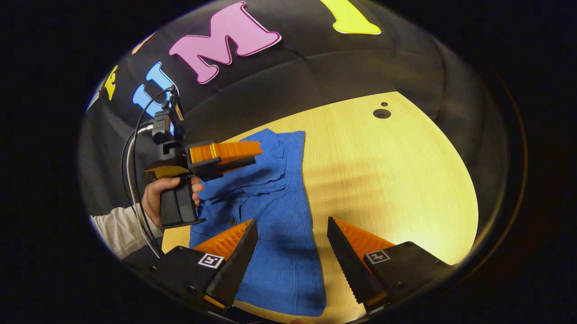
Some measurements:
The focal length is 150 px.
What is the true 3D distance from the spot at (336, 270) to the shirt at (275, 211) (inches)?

Looks like 7.2 in.

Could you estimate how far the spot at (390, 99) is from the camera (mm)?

That's 379 mm.

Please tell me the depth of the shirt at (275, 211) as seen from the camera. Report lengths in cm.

Estimated at 29.1 cm.

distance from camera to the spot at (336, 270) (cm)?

About 16.8 cm.

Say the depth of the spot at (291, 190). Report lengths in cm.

Roughly 30.0 cm from the viewpoint.

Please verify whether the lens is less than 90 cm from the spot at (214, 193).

yes

